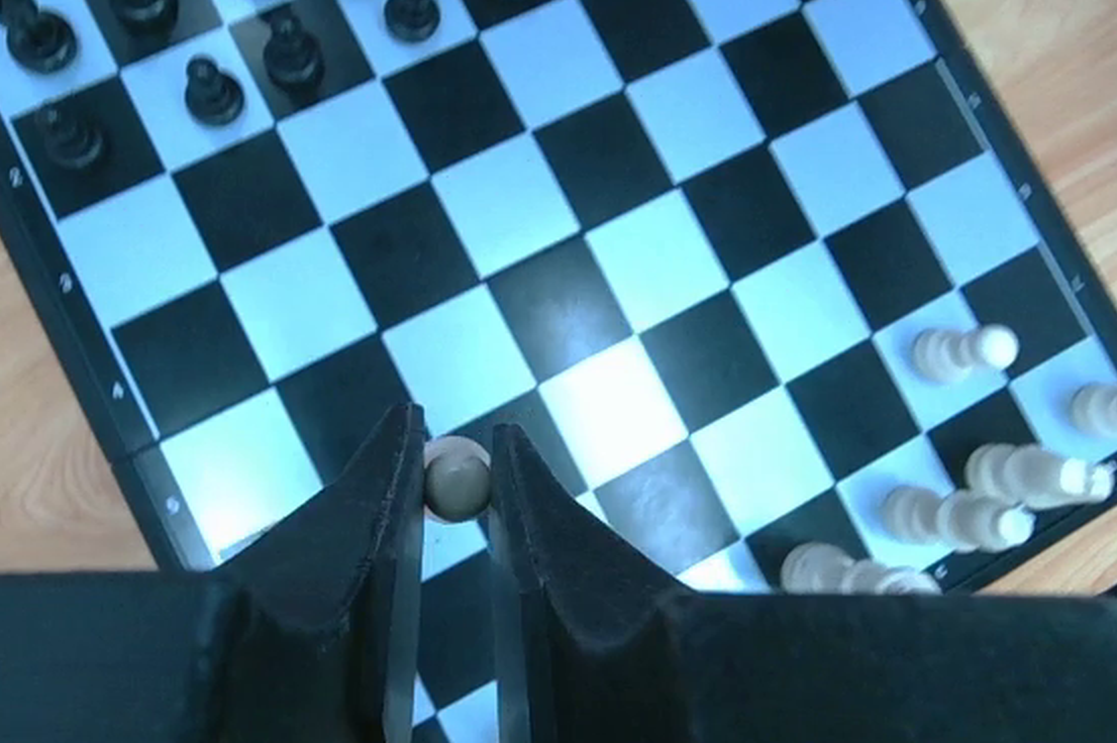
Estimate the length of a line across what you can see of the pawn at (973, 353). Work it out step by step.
Physical span ~ 2.7 cm
Opposite edges: (914, 358), (1017, 350)
Apparent span = sqrt((1017 - 914)**2 + (358 - 350)**2) = 103 px
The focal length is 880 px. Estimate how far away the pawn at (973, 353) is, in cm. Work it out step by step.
Depth = focal length * physical span / apparent span = 880 * 2.7 / 103 = 23.1 cm
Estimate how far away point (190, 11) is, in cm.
24.0
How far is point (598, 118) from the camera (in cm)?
24.9
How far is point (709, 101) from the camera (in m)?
0.254
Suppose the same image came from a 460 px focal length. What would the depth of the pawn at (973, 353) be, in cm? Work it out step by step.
Depth = focal length * physical span / apparent span = 460 * 2.7 / 103 = 12.1 cm
